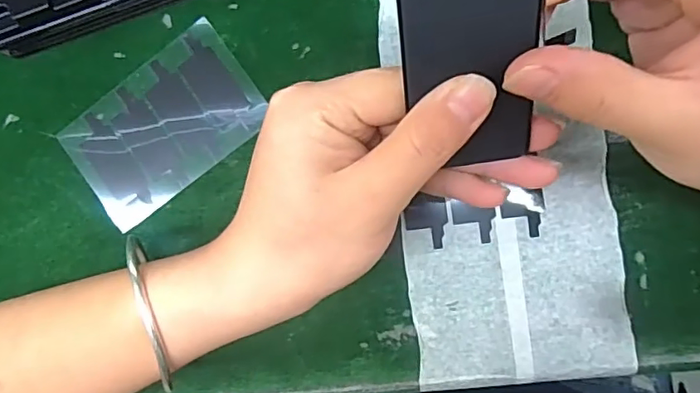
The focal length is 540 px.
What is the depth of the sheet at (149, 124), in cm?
26.4
